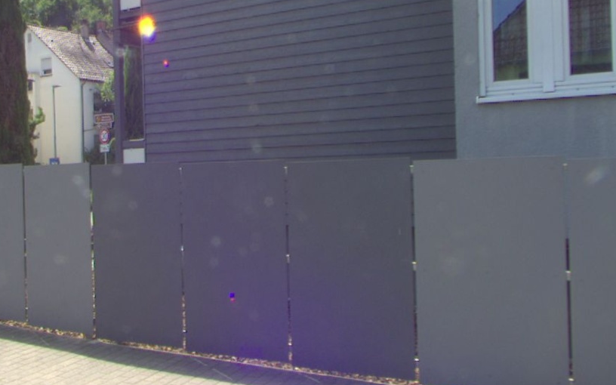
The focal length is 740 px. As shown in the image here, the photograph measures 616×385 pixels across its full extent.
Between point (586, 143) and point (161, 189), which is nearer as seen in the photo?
point (161, 189)

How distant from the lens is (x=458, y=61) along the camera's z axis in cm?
802

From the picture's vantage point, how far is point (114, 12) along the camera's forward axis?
37.3 feet

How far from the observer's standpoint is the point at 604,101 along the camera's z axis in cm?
635

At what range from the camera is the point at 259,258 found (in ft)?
17.9

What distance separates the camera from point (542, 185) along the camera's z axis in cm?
469

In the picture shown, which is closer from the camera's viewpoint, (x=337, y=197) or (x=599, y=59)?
(x=337, y=197)

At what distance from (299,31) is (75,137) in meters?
44.4

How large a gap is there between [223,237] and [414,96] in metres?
3.49

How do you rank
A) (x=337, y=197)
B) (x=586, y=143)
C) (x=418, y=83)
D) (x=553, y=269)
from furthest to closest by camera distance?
(x=418, y=83)
(x=586, y=143)
(x=337, y=197)
(x=553, y=269)

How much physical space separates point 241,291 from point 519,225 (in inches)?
77.3

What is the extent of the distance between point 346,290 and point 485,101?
244 cm

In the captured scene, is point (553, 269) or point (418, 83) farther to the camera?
point (418, 83)

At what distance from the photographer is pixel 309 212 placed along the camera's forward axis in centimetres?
527

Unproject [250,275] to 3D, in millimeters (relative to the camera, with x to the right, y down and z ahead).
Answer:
(-434, 579, 5440)

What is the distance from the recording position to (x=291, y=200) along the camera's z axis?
210 inches

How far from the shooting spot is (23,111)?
38.4 feet

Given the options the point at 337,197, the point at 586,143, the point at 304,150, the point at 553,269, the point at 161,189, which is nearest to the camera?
the point at 553,269

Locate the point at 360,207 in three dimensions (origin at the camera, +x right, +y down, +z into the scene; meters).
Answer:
(0.34, 0.10, 5.14)

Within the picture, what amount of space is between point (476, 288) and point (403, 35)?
4073 millimetres

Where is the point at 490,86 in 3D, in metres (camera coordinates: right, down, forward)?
(1.56, -0.90, 6.78)

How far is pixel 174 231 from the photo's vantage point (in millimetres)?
5714

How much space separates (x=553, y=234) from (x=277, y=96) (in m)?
4.79
